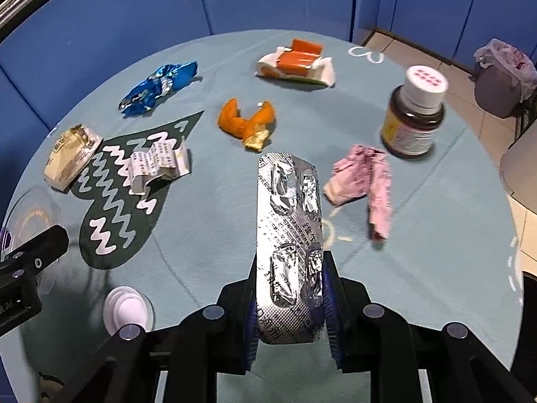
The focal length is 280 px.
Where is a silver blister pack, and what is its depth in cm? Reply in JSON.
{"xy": [289, 285], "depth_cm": 9.4}
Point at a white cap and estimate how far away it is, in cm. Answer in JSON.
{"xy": [424, 89], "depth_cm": 15.7}
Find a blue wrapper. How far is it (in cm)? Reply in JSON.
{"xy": [171, 77], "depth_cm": 25.8}
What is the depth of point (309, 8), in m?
0.742
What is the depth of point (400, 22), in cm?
120.9
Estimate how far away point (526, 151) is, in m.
0.717
